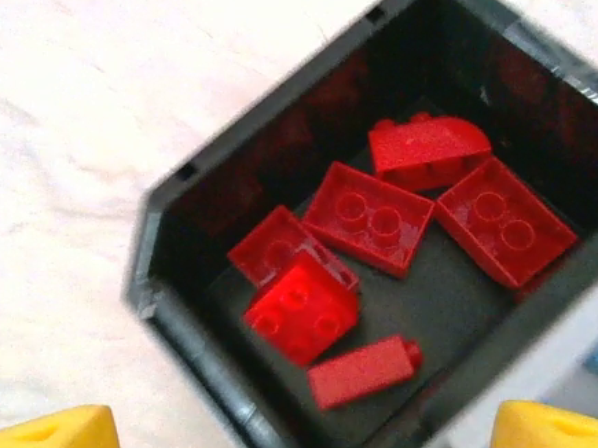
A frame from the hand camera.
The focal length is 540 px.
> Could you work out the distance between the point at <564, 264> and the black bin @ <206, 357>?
The distance from the point at <564, 264> to the black bin @ <206, 357> is 0.13 metres.
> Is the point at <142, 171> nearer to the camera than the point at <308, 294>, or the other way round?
Looking at the point at <308, 294> and the point at <142, 171>, the camera sits closer to the point at <308, 294>.
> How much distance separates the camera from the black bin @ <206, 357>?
The black bin @ <206, 357> has a depth from the camera of 0.20 metres.
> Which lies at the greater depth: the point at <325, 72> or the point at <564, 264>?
Given the point at <325, 72> and the point at <564, 264>, the farther one from the lens is the point at <325, 72>.
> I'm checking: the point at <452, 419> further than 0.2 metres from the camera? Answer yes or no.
No.
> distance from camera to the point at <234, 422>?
The estimated depth of the point at <234, 422> from the camera is 0.20 metres.
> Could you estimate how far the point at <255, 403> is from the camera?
The point at <255, 403> is at a depth of 0.19 metres.
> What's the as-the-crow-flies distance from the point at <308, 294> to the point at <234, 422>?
The Euclidean distance from the point at <308, 294> to the point at <234, 422> measures 0.05 metres.
